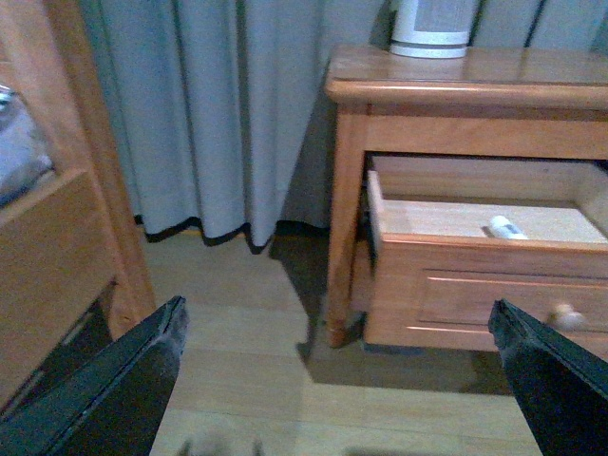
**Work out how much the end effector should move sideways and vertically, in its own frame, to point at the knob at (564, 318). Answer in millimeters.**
Right 248 mm, down 188 mm.

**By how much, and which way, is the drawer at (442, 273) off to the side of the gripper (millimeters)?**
Right 136 mm.

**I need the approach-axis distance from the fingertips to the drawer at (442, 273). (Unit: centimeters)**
24.4 cm.

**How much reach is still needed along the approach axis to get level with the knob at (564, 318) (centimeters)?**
20.0 cm.

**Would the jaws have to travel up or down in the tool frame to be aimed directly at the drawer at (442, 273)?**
Down.

